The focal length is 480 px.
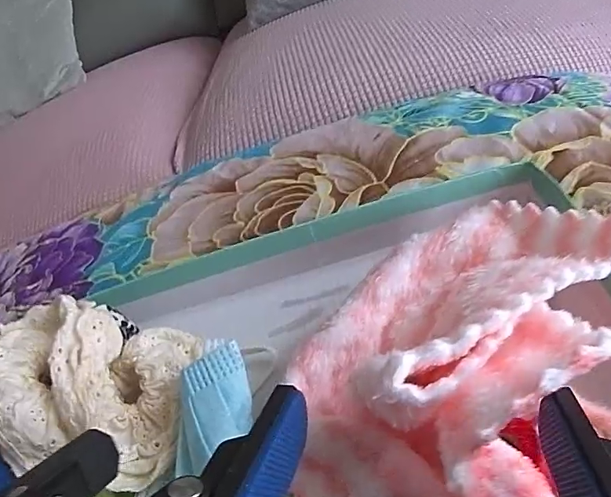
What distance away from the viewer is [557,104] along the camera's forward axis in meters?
0.309

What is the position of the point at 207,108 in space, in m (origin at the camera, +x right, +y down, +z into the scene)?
(-0.116, -0.157, 0.529)

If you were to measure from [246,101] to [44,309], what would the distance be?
333mm

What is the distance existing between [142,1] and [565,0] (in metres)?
0.746

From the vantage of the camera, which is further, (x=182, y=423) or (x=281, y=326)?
(x=281, y=326)

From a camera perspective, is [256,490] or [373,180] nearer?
[256,490]

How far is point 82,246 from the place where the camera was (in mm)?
368

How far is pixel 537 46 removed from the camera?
0.407 meters

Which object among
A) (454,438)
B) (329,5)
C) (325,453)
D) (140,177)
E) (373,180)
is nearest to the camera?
(454,438)

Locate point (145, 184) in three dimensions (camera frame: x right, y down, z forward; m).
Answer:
(-0.166, -0.065, 0.475)

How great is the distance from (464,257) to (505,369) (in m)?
0.082

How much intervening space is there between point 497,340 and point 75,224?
1.284 feet

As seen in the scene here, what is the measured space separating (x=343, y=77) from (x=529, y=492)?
16.63 inches

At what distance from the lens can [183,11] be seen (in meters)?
0.846

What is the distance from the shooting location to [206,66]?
0.756 metres

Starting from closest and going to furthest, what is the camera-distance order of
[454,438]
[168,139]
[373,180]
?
[454,438], [373,180], [168,139]

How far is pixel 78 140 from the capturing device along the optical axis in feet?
1.831

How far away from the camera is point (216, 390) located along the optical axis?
0.550 ft

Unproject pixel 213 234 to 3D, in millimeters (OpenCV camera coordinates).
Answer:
(-62, -10, 320)

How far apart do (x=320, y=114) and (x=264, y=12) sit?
0.344 metres

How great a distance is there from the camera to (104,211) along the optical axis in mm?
401

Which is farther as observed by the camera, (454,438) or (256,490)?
(454,438)

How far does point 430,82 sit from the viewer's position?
408 mm
